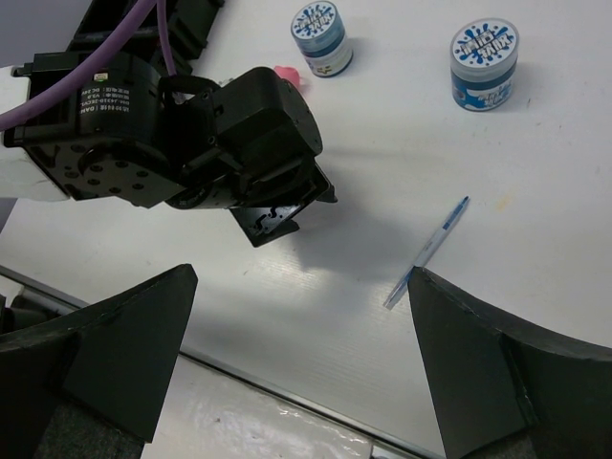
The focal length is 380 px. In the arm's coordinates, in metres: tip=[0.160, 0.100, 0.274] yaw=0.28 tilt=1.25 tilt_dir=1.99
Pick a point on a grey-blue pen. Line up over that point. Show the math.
Grey-blue pen: pixel (427, 251)
Spot straight below the gripper: (410, 330)
Gap right in the picture ≈ 0.025 m
Gap up in the picture ≈ 0.079 m
Picture right, in the arm's axes = (cos(yaw), sin(yaw)) = (cos(0.28), sin(0.28)) = (0.961, 0.276)
Picture up, in the arm's axes = (-sin(yaw), cos(yaw)) = (-0.276, 0.961)
Move = gap right × picture right + gap up × picture up = 0.025 × (0.961, 0.276) + 0.079 × (-0.276, 0.961) = (0.002, 0.083) m
Goal = tip + move = (0.160, 0.100) + (0.002, 0.083) = (0.162, 0.183) m
Distance to move = √(0.002² + 0.083²) = 0.083 m
Lined up to begin with (within 0.02 m)? 0.083 ≥ 0.02, so no
